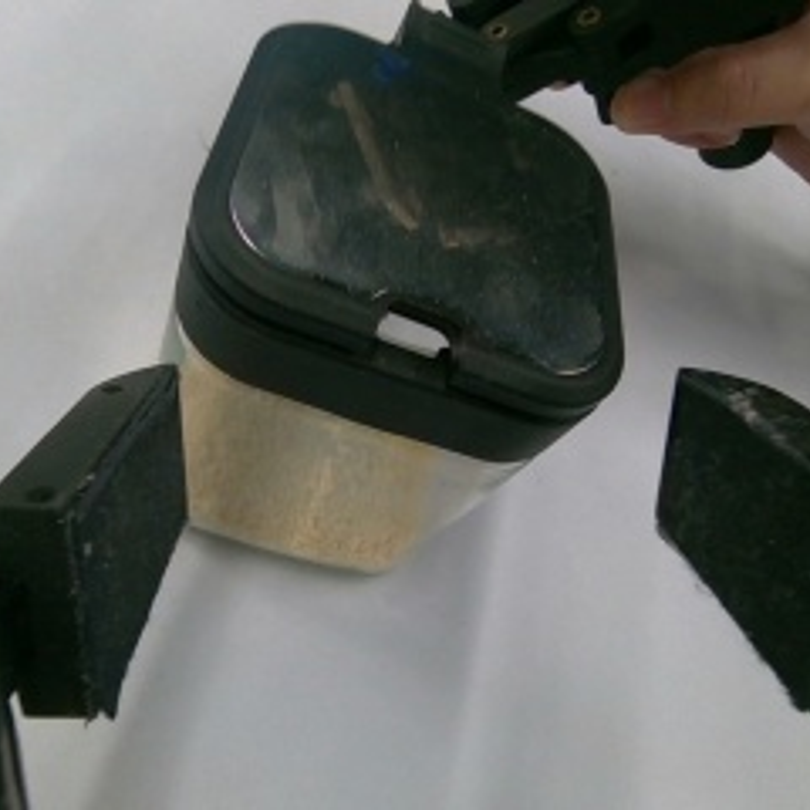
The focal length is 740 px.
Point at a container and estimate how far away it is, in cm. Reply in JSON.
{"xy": [396, 345], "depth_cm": 12.1}
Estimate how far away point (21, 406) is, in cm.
17.4
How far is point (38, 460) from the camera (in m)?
0.07
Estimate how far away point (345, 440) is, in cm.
13.4
